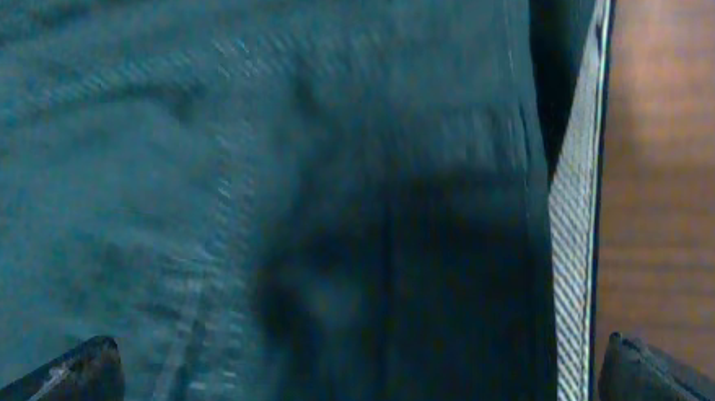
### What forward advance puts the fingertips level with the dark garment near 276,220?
7.2 cm along the approach axis.

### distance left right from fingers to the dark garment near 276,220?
2.5 cm left, approximately.

